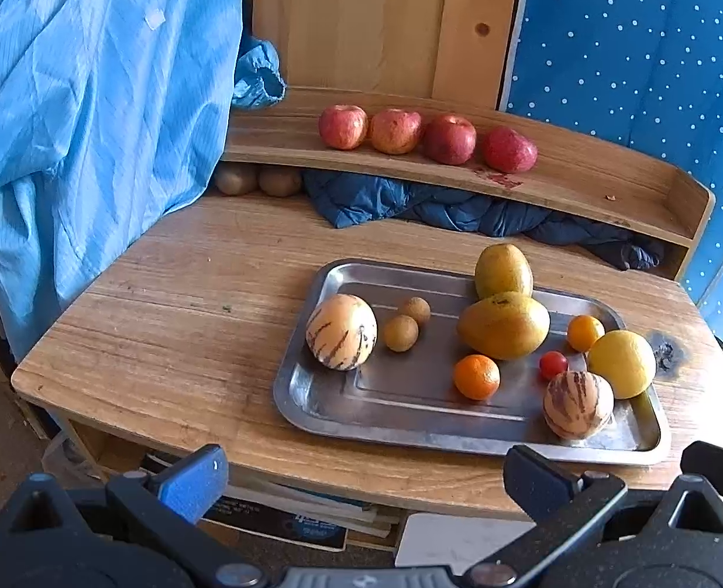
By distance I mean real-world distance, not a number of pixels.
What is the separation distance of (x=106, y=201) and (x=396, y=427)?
367 millimetres

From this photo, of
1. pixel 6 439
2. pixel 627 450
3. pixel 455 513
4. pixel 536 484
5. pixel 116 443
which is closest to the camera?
pixel 536 484

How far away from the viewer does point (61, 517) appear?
0.06 metres

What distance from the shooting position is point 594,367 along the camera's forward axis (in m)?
0.30

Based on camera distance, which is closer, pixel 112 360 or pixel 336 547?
pixel 112 360

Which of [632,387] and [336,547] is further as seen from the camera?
[336,547]

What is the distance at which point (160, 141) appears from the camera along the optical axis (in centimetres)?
45.7

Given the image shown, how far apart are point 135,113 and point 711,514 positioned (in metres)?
0.52

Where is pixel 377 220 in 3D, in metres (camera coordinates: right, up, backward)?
(0.019, 0.089, -0.522)

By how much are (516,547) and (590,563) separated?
0.01 m

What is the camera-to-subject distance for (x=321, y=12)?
50.4 cm

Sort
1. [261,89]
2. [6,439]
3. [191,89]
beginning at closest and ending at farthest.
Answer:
[191,89]
[261,89]
[6,439]

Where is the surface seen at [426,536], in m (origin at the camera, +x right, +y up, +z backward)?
(0.048, -0.177, -0.282)

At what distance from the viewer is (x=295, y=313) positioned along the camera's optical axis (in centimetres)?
37.0

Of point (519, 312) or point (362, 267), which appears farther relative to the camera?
point (362, 267)

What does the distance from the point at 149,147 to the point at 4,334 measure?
63.2 centimetres

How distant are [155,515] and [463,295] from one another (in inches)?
14.42

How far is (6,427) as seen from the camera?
0.93m

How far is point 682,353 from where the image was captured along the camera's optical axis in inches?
14.42

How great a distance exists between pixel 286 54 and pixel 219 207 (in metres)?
0.24

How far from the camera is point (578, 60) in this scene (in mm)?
455

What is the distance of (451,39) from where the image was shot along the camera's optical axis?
491 millimetres

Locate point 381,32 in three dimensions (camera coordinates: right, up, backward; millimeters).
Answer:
(26, 354, -509)
